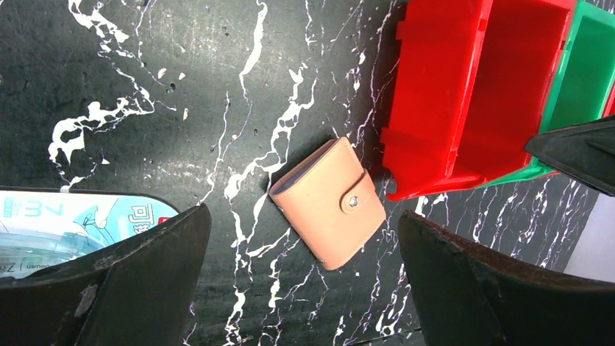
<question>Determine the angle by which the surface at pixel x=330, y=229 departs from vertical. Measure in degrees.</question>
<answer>88°</answer>
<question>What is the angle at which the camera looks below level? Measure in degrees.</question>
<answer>55°</answer>
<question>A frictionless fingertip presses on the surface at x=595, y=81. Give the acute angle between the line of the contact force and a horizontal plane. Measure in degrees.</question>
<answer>14°</answer>
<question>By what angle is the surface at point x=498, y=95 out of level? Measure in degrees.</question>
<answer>88°</answer>
